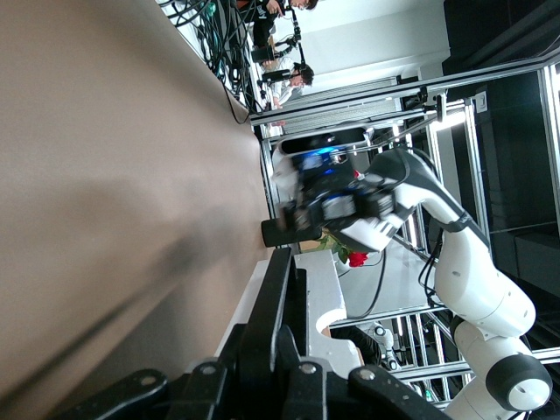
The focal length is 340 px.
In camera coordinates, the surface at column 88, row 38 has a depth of 0.324 m.
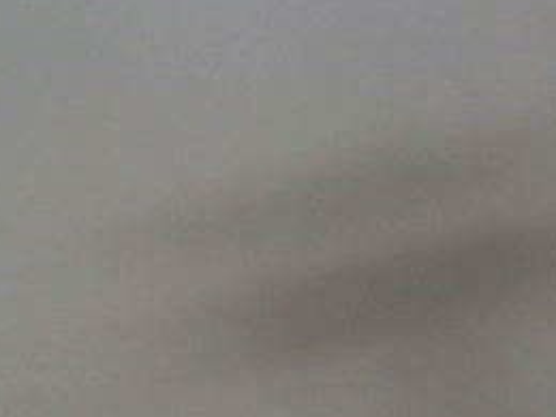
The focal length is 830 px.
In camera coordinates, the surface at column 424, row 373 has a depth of 0.548 m.
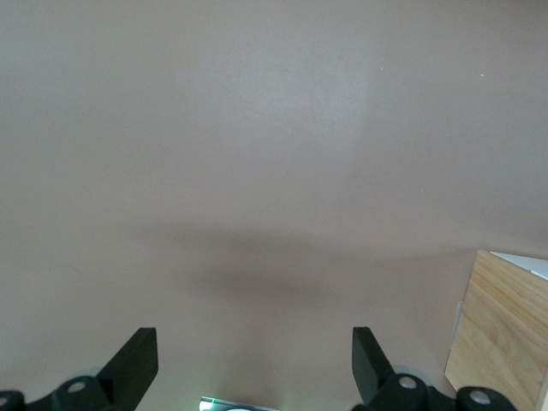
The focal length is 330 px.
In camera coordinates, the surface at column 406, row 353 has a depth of 0.612 m.
